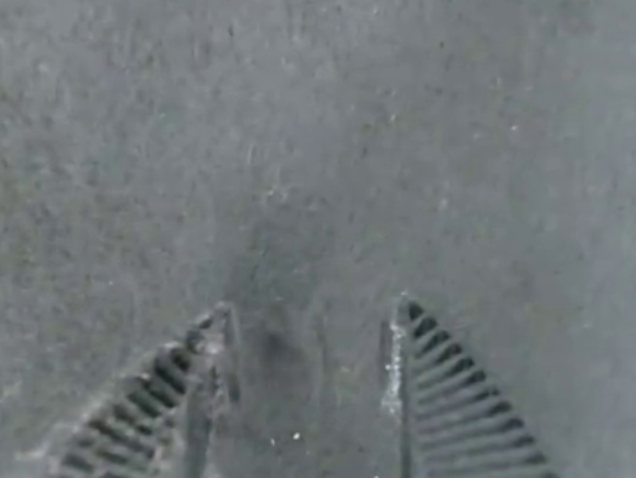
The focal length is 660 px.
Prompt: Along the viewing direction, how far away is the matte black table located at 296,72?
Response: Approx. 5.5 in.

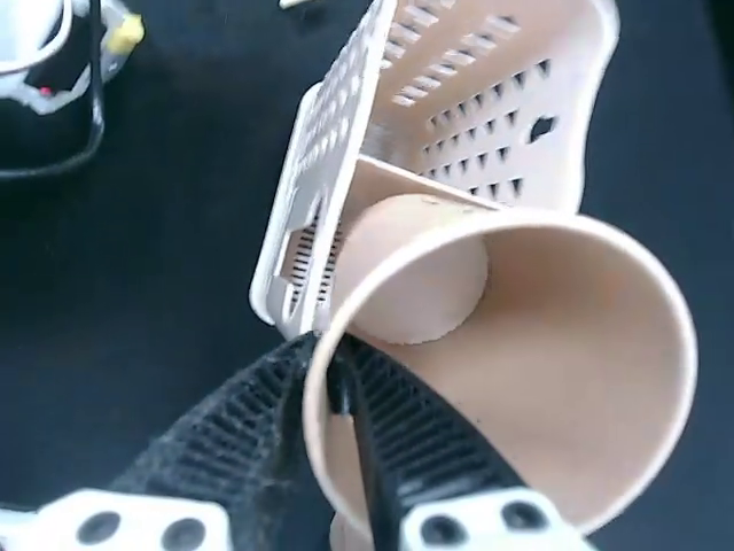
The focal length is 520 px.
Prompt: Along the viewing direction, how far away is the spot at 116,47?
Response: Approx. 8.1 in.

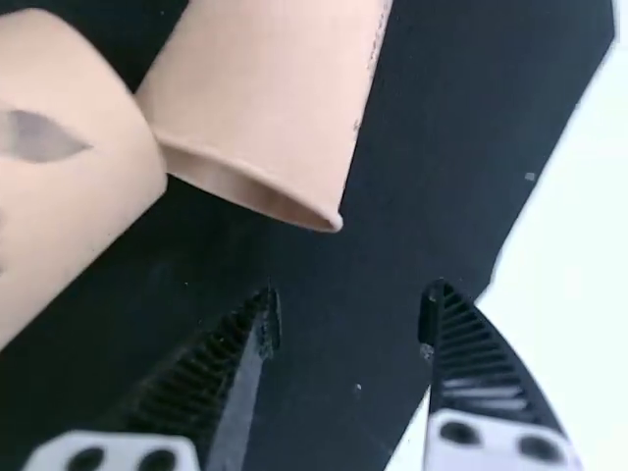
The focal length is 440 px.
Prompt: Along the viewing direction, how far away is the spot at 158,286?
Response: Approx. 6.5 in.

